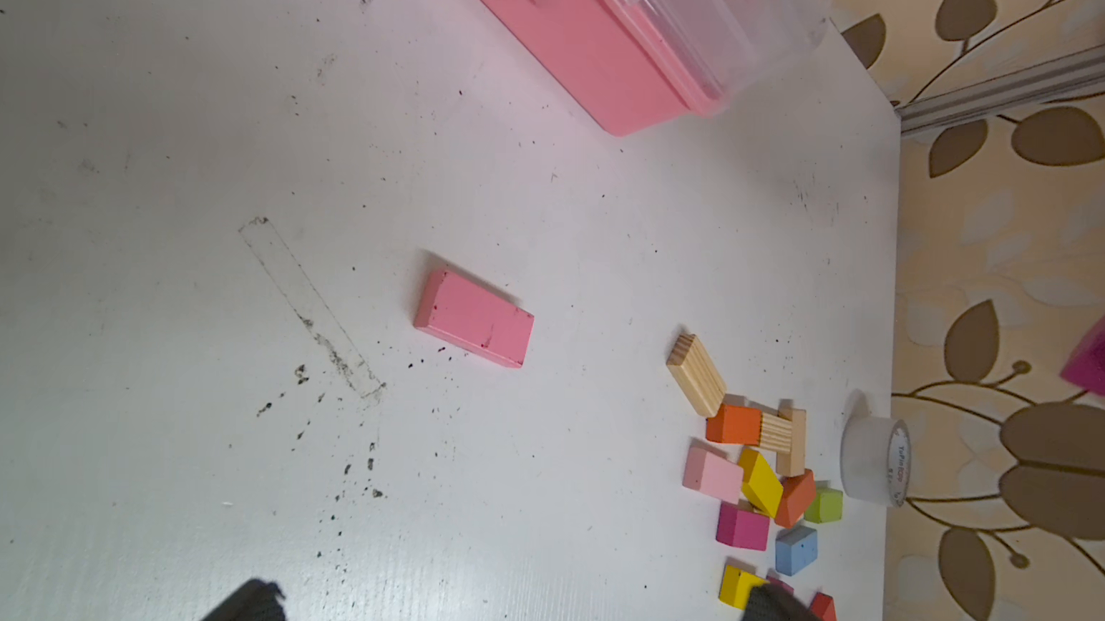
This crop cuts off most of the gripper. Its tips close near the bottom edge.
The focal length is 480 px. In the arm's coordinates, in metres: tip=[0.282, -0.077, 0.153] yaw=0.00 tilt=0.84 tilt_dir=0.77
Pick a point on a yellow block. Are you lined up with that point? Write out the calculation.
Yellow block: pixel (763, 489)
Going straight down, the gripper lands at: (310, 483)
Offset right in the image ≈ 0.373 m
Offset up in the image ≈ -0.050 m
Image right, in the arm's axes = (cos(yaw), sin(yaw)) = (cos(0.00), sin(0.00)) = (1.000, 0.000)
Image up, in the arm's axes = (-sin(yaw), cos(yaw)) = (0.000, 1.000)
Move = offset right × image right + offset up × image up = 0.373 × (1.000, 0.000) + (-0.050) × (0.000, 1.000) = (0.373, -0.050) m
Target = tip + move = (0.282, -0.077) + (0.373, -0.050) = (0.655, -0.127) m
Length of the move = √(0.373² + (-0.050)²) = 0.376 m
Lined up (within 0.02 m)? 0.376 ≥ 0.02, so no
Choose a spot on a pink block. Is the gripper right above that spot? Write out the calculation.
Pink block: pixel (468, 316)
Going straight down, the gripper lands at: (310, 483)
Offset right in the image ≈ 0.066 m
Offset up in the image ≈ 0.070 m
Image right, in the arm's axes = (cos(yaw), sin(yaw)) = (cos(0.00), sin(0.00)) = (1.000, 0.000)
Image up, in the arm's axes = (-sin(yaw), cos(yaw)) = (0.000, 1.000)
Move = offset right × image right + offset up × image up = 0.066 × (1.000, 0.000) + 0.070 × (0.000, 1.000) = (0.066, 0.070) m
Target = tip + move = (0.282, -0.077) + (0.066, 0.070) = (0.348, -0.007) m
Length of the move = √(0.066² + 0.070²) = 0.096 m
Lined up (within 0.02 m)? 0.096 ≥ 0.02, so no
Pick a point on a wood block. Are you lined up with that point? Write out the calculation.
Wood block: pixel (692, 367)
Going straight down, the gripper lands at: (310, 483)
Offset right in the image ≈ 0.262 m
Offset up in the image ≈ 0.048 m
Image right, in the arm's axes = (cos(yaw), sin(yaw)) = (cos(0.00), sin(0.00)) = (1.000, 0.000)
Image up, in the arm's axes = (-sin(yaw), cos(yaw)) = (0.000, 1.000)
Move = offset right × image right + offset up × image up = 0.262 × (1.000, 0.000) + 0.048 × (0.000, 1.000) = (0.262, 0.048) m
Target = tip + move = (0.282, -0.077) + (0.262, 0.048) = (0.544, -0.029) m
Length of the move = √(0.262² + 0.048²) = 0.266 m
Lined up (within 0.02 m)? 0.266 ≥ 0.02, so no
